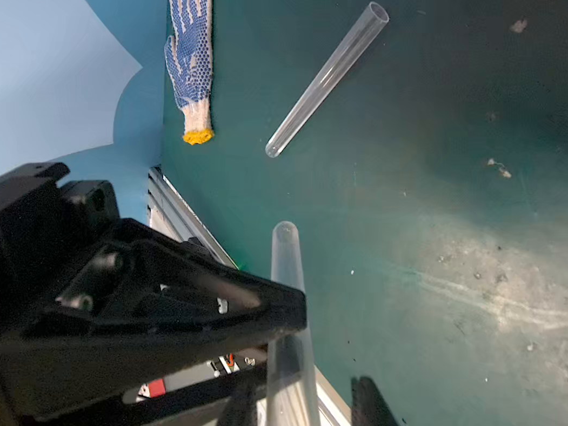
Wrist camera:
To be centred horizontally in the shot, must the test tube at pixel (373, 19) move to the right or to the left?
Left.
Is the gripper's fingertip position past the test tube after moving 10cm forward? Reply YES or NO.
NO.
